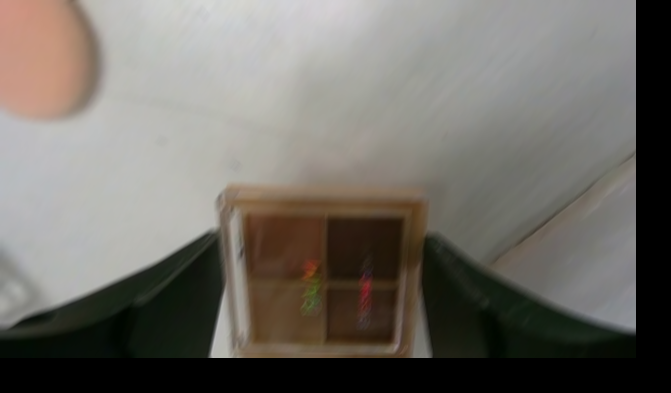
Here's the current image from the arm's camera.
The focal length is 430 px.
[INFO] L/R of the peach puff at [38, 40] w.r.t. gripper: Left
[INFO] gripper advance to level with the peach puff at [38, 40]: 7.3 cm
